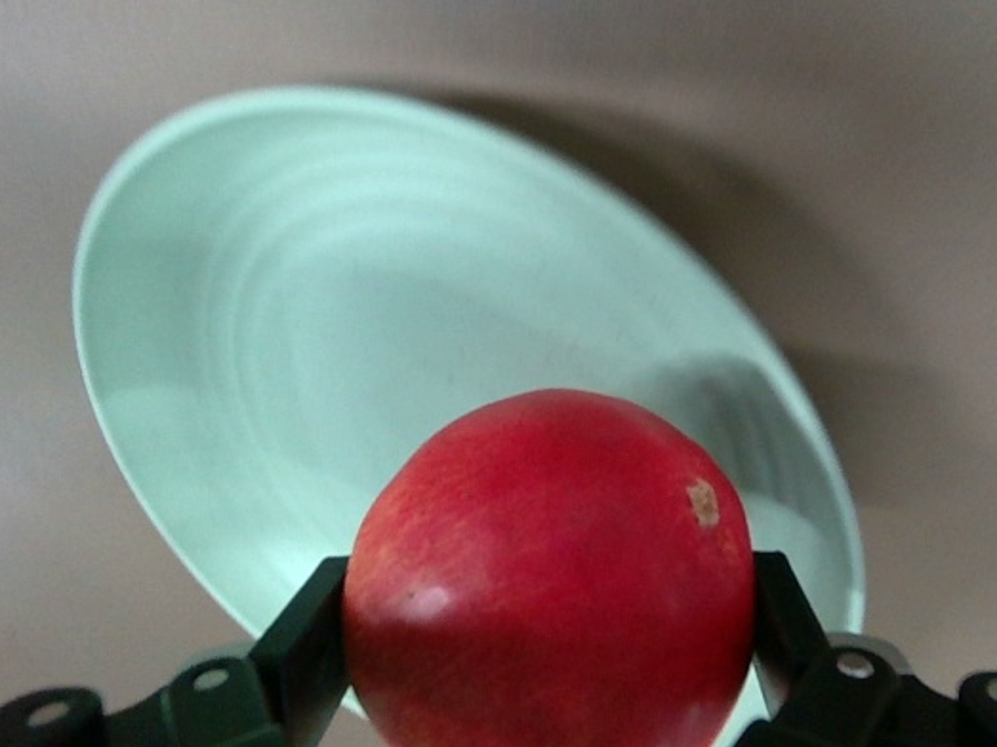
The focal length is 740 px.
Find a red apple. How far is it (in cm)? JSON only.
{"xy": [548, 605], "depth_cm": 11.1}
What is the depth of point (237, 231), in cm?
19.7
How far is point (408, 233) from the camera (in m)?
0.182
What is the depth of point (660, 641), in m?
0.113
